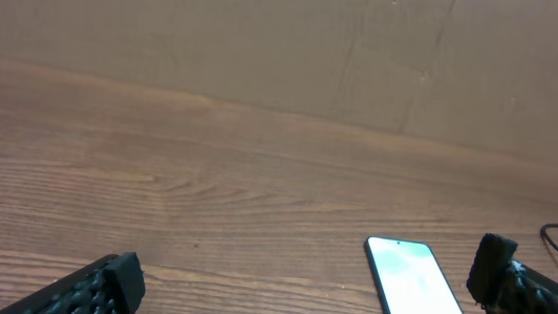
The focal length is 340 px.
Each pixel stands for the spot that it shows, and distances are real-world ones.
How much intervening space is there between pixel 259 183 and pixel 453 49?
0.427m

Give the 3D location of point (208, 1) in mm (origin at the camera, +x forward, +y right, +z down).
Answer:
(530, -110, -241)

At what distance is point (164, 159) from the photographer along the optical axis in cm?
42.0

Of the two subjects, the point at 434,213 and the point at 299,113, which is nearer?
the point at 434,213

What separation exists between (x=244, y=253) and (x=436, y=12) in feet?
1.631

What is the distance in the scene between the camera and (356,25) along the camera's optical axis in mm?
554

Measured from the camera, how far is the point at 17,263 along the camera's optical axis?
0.268 m

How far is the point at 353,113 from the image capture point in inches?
24.87

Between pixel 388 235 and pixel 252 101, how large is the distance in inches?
13.50

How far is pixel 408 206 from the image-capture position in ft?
1.463

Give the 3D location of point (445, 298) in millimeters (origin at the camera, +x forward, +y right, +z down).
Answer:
(310, 155, 132)

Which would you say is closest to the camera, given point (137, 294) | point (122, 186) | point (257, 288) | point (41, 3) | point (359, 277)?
point (137, 294)

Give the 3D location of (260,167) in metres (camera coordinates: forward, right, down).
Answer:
(0.449, -0.024, 0.014)

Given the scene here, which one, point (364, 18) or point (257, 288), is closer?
point (257, 288)

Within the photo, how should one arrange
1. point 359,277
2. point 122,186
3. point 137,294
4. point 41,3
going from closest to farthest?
point 137,294 < point 359,277 < point 122,186 < point 41,3

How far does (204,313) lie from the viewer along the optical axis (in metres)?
0.263

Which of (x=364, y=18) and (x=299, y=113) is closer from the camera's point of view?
(x=364, y=18)

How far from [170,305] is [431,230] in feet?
1.014

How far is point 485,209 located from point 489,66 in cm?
28.0

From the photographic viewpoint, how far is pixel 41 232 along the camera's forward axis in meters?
0.296

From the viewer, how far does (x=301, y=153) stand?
50.2cm

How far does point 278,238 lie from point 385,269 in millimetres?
109

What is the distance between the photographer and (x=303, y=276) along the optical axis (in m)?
0.312
